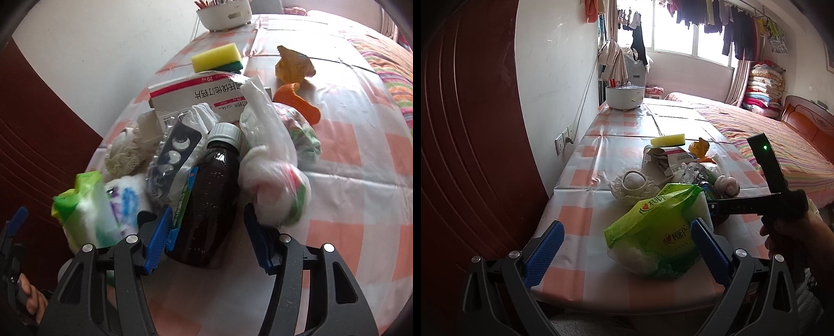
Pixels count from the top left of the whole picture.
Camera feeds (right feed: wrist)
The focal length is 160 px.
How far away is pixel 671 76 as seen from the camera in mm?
2291

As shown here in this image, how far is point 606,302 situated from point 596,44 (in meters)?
1.81

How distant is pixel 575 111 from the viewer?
0.96 meters

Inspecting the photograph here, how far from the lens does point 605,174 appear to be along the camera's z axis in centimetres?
33.8

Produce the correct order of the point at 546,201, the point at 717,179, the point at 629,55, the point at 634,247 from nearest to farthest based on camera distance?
the point at 634,247, the point at 717,179, the point at 546,201, the point at 629,55

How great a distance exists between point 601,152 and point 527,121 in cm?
32.5

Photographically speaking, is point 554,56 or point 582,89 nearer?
point 554,56

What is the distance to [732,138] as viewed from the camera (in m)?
0.58

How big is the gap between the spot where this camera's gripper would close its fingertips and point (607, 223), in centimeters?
11.9

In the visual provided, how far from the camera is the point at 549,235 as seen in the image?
0.09m

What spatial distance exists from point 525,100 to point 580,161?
337 millimetres

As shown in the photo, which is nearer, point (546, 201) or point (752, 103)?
point (546, 201)

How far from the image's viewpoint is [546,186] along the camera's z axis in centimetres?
64.6

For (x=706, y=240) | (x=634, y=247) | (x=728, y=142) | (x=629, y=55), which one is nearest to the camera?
(x=706, y=240)

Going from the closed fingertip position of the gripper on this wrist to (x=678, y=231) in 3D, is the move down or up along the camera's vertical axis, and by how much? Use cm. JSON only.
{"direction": "down", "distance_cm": 3.0}

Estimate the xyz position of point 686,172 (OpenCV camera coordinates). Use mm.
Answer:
(106, -5, 273)

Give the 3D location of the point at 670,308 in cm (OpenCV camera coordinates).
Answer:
(5.2, 16.2, 13.7)

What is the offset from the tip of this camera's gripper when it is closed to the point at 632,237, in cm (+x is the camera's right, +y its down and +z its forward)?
(0.6, 3.2, 3.5)

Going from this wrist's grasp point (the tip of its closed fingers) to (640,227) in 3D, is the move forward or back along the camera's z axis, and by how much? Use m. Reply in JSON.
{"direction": "forward", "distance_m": 0.033}

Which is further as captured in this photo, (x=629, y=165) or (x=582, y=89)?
(x=582, y=89)

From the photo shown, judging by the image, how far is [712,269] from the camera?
70 millimetres

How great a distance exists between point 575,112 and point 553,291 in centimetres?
103.4

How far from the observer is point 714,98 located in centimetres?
245.0

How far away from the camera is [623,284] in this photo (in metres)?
0.16

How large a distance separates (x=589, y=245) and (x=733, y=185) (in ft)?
0.86

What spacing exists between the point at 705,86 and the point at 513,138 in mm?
3089

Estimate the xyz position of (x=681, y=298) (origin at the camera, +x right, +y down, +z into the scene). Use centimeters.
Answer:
(6.8, 15.4, 14.4)
